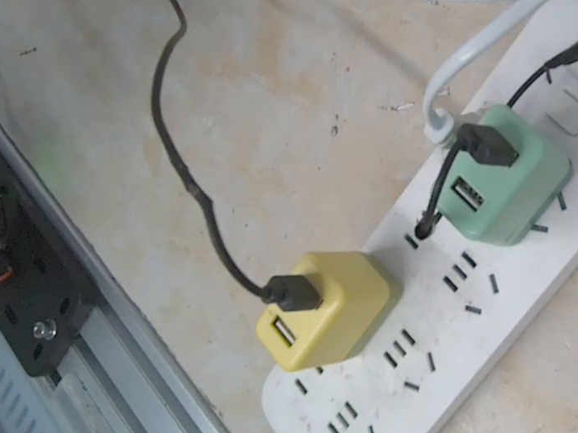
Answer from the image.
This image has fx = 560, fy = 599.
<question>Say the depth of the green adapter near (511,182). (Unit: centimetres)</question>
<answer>16.5</answer>
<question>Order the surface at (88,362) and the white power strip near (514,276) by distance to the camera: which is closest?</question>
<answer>white power strip near (514,276)</answer>
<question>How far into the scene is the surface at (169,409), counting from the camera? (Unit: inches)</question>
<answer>13.6</answer>
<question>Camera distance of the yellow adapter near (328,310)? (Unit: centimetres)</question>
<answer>20.4</answer>
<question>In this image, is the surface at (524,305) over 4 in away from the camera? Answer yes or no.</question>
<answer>yes</answer>
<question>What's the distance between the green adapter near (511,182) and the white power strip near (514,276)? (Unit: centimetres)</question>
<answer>5.1</answer>
